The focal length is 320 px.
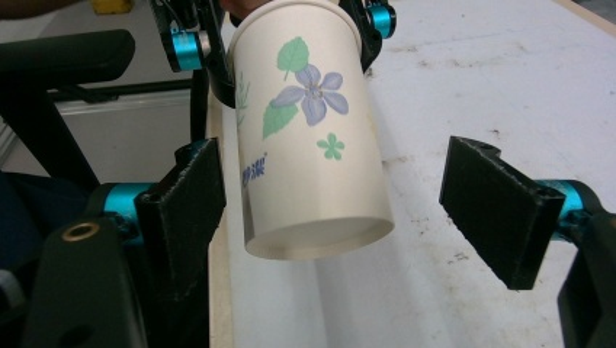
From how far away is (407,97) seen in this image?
339 mm

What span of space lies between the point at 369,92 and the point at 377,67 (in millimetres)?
51

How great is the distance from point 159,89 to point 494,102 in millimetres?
1395

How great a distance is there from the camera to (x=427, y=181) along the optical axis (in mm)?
267

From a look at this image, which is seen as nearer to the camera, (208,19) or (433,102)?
(208,19)

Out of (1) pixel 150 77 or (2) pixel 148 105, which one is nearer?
(2) pixel 148 105

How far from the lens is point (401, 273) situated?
8.55 inches

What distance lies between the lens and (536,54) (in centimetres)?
38.7

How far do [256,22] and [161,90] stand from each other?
145.6 cm

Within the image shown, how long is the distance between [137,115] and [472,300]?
1411 mm

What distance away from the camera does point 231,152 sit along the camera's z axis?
0.296m

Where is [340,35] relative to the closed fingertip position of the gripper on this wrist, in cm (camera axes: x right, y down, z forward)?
(0.4, -5.9, 0.7)

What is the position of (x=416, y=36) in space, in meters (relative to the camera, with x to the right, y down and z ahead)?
(0.145, -0.183, 0.421)

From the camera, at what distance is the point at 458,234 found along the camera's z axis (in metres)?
0.234

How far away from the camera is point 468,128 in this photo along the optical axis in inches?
12.10

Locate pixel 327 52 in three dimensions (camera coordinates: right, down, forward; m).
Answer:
(0.007, -0.043, 0.112)

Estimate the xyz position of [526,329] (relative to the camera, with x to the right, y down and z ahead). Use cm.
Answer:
(13.4, 9.6, 19.2)

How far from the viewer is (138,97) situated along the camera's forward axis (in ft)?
4.513

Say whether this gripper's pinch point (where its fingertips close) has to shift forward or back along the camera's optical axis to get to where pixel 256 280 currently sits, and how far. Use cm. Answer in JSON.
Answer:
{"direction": "forward", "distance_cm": 10.5}

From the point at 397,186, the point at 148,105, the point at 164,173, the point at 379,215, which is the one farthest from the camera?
the point at 148,105

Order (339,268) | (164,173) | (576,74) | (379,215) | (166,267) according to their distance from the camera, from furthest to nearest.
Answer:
(164,173), (576,74), (339,268), (379,215), (166,267)

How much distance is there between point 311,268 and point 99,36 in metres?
0.364

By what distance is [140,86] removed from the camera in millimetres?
1387

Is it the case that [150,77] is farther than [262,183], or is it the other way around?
[150,77]

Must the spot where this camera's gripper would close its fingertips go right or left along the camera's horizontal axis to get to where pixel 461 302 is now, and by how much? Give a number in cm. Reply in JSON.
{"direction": "right", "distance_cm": 9.1}

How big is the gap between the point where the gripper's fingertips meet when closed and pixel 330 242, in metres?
0.019

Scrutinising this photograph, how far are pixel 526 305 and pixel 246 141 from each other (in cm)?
20.9
